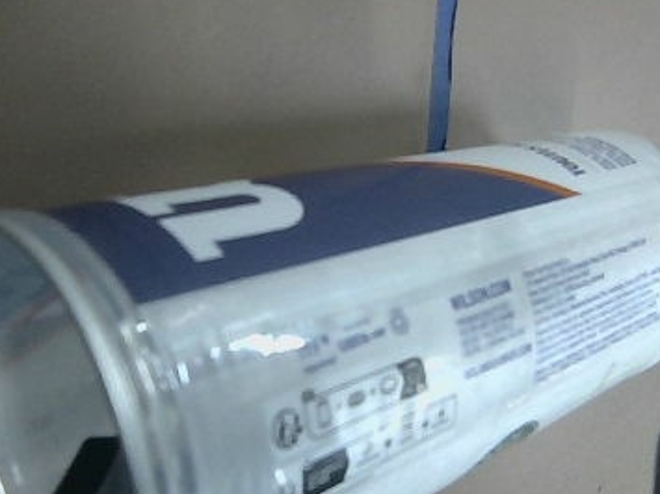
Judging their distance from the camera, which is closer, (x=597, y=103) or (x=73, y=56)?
(x=73, y=56)

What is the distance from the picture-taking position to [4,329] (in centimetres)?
15.6

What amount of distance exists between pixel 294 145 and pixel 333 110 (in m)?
0.02

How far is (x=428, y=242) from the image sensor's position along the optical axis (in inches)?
6.38

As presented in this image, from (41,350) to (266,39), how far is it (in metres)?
0.09

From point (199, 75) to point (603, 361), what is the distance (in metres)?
0.11

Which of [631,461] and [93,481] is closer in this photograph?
[93,481]

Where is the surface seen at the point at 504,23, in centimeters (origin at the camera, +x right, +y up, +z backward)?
(5.5, 7.0, -27.2)

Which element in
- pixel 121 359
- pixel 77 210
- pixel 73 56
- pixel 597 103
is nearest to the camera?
pixel 121 359

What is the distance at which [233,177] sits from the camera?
0.20 meters

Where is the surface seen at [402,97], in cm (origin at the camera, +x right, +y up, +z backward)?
(2.0, 4.2, -24.4)

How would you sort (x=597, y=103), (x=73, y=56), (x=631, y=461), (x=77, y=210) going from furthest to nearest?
1. (x=631, y=461)
2. (x=597, y=103)
3. (x=73, y=56)
4. (x=77, y=210)

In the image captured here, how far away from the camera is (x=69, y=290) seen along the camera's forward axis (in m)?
0.12

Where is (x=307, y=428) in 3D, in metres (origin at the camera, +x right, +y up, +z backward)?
(-0.003, -0.027, -0.131)

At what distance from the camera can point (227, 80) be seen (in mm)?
198

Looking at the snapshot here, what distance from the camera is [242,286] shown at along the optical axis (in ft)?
0.43

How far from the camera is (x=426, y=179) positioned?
18.0cm

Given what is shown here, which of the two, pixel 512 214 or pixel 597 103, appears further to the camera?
pixel 597 103

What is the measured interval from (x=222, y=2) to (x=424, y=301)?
84 millimetres

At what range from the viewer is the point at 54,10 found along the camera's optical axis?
16.4 cm

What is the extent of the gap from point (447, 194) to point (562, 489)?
0.832ft

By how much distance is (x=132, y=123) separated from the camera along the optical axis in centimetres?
18.2

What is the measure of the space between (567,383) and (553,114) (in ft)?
0.46
